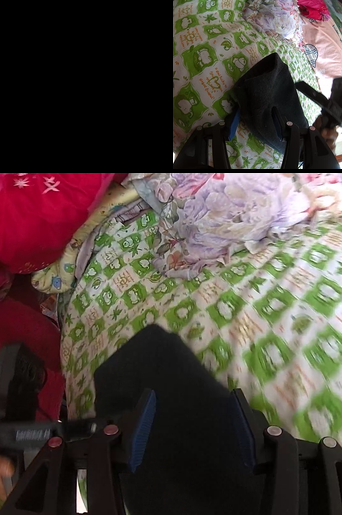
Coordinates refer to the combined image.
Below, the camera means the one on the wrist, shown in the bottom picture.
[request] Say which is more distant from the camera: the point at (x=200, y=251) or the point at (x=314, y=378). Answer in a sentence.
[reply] Of the point at (x=200, y=251) and the point at (x=314, y=378), the one farther from the camera is the point at (x=200, y=251).
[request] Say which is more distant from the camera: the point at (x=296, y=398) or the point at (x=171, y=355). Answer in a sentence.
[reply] Of the point at (x=296, y=398) and the point at (x=171, y=355), the one farther from the camera is the point at (x=171, y=355).
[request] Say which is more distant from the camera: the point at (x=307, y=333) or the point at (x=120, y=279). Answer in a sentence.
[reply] Of the point at (x=307, y=333) and the point at (x=120, y=279), the one farther from the camera is the point at (x=120, y=279).
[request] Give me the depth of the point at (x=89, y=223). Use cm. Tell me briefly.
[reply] The depth of the point at (x=89, y=223) is 28.9 centimetres.
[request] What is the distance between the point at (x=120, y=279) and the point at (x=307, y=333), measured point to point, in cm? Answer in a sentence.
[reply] Measured in 3D, the distance from the point at (x=120, y=279) to the point at (x=307, y=333) is 30.3 centimetres.
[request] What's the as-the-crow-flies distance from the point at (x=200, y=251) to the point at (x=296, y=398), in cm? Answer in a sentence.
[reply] Taking depth into account, the point at (x=200, y=251) and the point at (x=296, y=398) are 24.4 centimetres apart.
